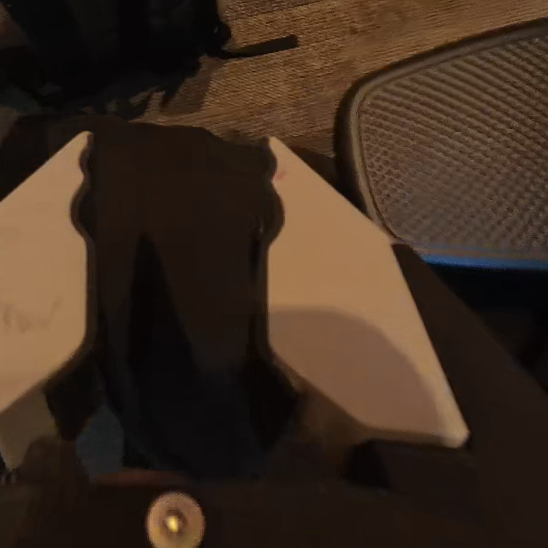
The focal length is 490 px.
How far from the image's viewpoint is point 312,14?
89.8 centimetres

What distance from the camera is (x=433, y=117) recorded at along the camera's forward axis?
169 mm

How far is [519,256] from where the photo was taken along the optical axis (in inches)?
6.72

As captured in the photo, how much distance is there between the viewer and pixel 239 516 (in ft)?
0.184

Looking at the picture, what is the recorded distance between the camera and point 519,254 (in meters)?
0.171

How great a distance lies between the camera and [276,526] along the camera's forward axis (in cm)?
5.6

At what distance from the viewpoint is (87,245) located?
8.7cm
